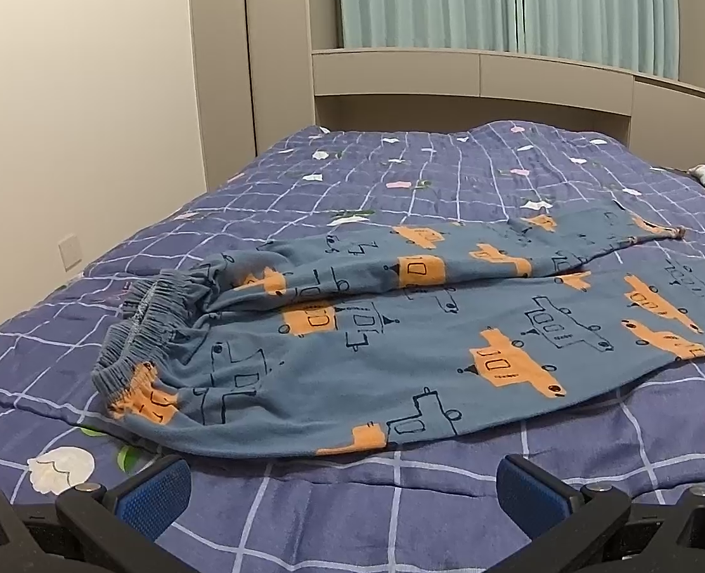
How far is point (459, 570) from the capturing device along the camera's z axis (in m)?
0.16

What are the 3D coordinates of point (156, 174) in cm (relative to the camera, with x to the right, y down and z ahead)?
(-78.2, -47.0, 176.4)

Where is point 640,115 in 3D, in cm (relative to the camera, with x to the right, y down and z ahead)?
(122.1, -77.0, 167.1)

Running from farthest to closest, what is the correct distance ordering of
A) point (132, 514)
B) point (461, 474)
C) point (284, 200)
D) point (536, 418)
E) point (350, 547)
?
1. point (284, 200)
2. point (536, 418)
3. point (461, 474)
4. point (350, 547)
5. point (132, 514)

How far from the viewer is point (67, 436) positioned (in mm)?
237

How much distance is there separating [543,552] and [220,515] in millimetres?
168

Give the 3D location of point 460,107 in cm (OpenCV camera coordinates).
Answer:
(46.9, -79.2, 194.1)

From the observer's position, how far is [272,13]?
1783 mm

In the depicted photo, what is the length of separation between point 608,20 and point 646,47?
0.25 meters

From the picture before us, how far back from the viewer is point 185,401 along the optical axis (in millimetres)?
259

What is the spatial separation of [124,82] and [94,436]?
1.67 m

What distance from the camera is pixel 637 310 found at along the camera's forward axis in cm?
34.3

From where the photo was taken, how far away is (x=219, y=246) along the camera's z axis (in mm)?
518

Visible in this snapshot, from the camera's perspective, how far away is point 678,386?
0.780ft

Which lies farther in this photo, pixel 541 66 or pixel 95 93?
pixel 541 66

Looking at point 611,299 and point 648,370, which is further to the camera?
point 611,299

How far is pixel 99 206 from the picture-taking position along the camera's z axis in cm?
145.1

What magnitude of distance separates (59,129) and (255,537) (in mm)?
1494

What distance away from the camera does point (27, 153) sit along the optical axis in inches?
43.65

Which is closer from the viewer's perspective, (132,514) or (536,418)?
(132,514)

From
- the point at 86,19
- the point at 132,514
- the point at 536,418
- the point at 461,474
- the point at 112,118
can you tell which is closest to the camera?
the point at 132,514

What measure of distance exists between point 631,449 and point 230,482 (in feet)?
0.69

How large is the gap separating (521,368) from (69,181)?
1.48 metres
